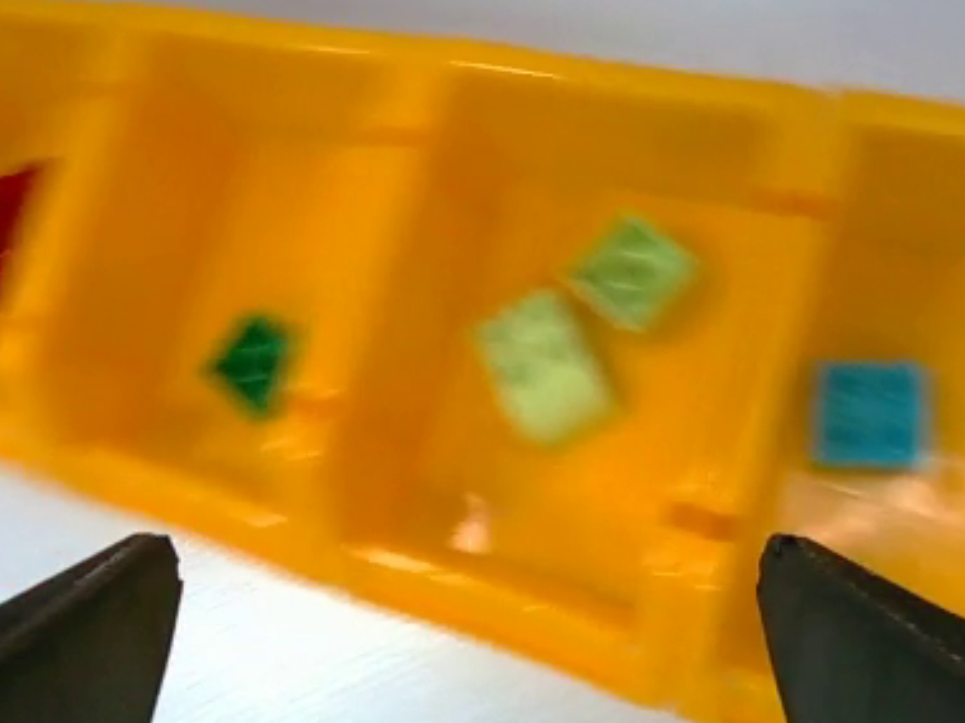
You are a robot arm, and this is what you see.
Is the measured width of the teal brick seen at <866, 418> above 1.7 cm?
Yes.
Look at the dark green brick seen at <255, 360>: is the teal brick seen at <866, 418> to its left or its right in the photo?
Right.
